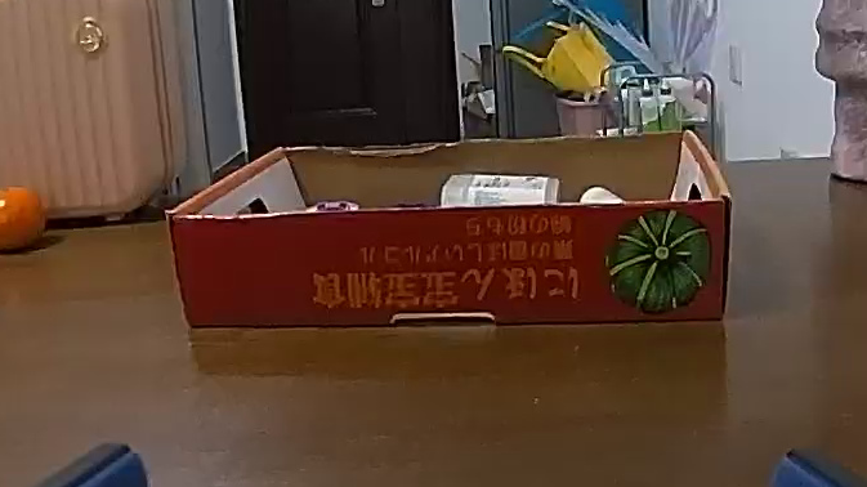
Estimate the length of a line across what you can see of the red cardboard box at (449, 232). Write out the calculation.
Real span ≈ 32.5 cm
Endpoints: (172, 239), (728, 225)
Span in pixels = √((728 − 172)² + (239 − 225)²) = 556 px
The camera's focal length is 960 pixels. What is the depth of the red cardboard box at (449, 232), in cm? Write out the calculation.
Distance from the camera = focal length × real span ÷ span in pixels = 960 × 32.5 ÷ 556 = 56.1 cm
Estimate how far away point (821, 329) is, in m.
0.513
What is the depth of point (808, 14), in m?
1.648
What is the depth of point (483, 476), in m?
0.387
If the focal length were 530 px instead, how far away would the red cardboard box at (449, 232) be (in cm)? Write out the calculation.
Distance from the camera = focal length × real span ÷ span in pixels = 530 × 32.5 ÷ 556 = 31.0 cm
